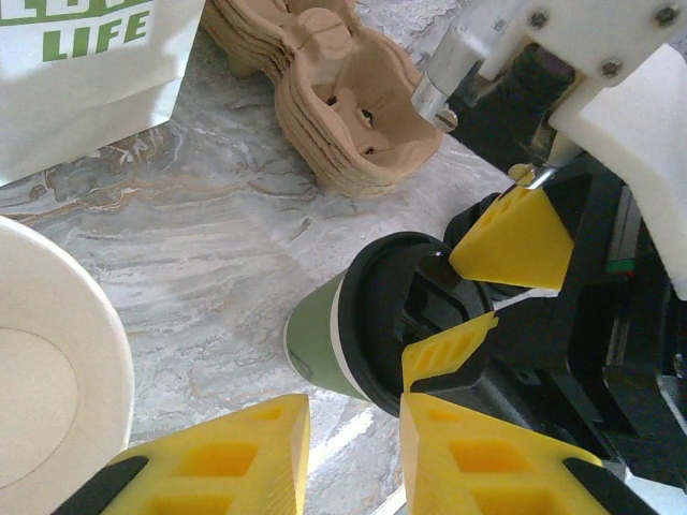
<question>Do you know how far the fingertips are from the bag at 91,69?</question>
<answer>approximately 189 mm</answer>
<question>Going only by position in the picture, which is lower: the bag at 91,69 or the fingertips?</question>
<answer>the fingertips</answer>
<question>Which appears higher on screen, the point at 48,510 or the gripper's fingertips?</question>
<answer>the gripper's fingertips</answer>
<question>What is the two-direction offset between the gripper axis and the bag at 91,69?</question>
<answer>117 mm left, then 68 mm up</answer>
